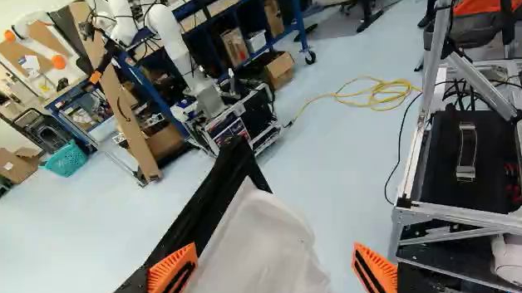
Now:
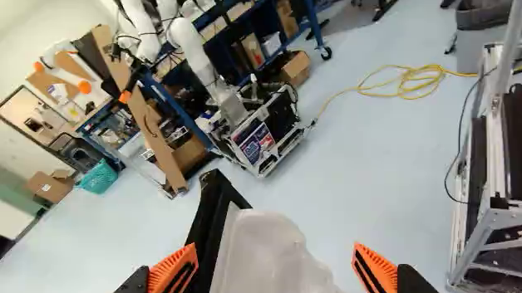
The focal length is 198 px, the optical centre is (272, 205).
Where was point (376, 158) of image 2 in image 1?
[342, 162]
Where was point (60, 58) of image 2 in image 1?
[34, 29]
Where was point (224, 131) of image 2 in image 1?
[199, 122]
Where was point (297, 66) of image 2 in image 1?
[281, 67]
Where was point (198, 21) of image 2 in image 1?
[179, 10]
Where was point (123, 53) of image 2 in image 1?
[97, 33]
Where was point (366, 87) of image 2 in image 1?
[342, 95]
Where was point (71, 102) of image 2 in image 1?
[42, 76]
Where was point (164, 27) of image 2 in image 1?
[143, 12]
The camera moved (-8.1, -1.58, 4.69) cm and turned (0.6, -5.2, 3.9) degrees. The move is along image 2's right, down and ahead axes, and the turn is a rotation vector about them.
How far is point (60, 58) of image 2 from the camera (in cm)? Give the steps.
Match in image 1: (34, 29)
Lens distortion: too large to triangulate
Depth ≈ 291.2 cm
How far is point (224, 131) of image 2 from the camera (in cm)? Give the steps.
Match in image 1: (199, 122)
Lens distortion: small
With the camera's turn undone = (199, 122) rotated by (-0.6, 5.2, -3.9) degrees = (214, 131)
Shift in x = 214 − 224 = -10 px
Pixels from centre = 214 − 272 = -58 px
Depth = (focal length × move right − pixels from centre × move ahead) / shift = (198 × (-8.1) − (-58) × 4.69) / (-10) = (-1603.8 − (-272.02)) / (-10) = -1331.78 / (-10) = 133.2 cm
